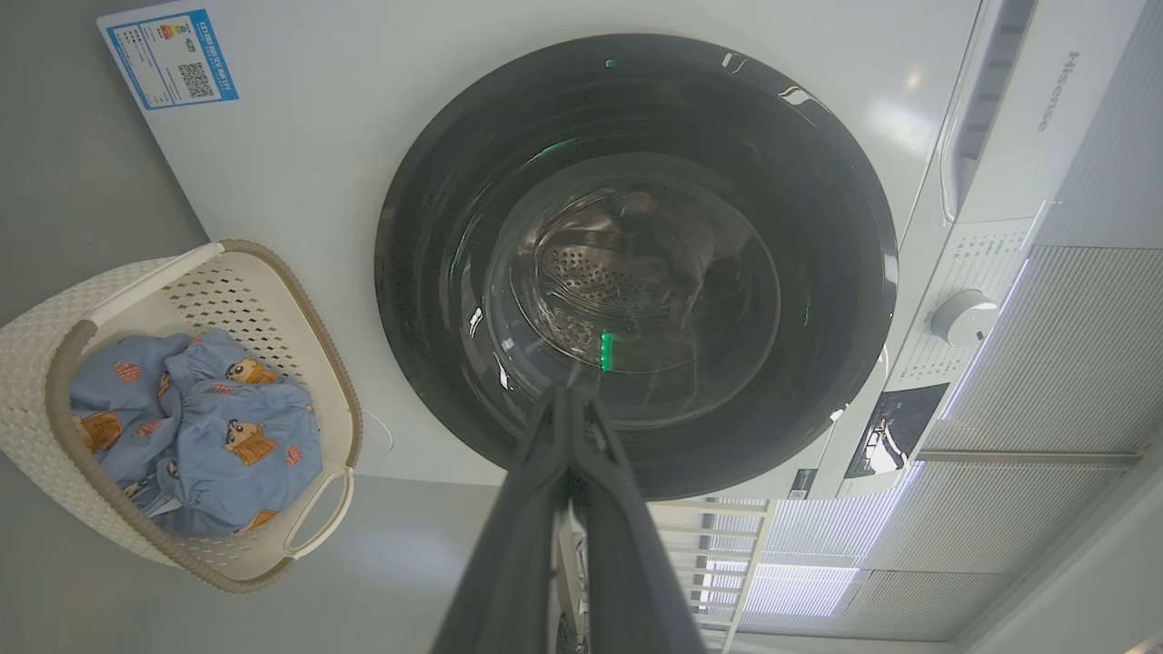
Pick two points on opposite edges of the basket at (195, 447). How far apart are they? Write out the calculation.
Actual size ≈ 29.4 cm
Edges: (100, 275), (270, 582)
Apparent size = √((270 - 100)² + (582 - 275)²) = 351 px
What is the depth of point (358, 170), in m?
0.39
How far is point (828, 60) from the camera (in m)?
0.30
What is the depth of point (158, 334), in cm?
42.9
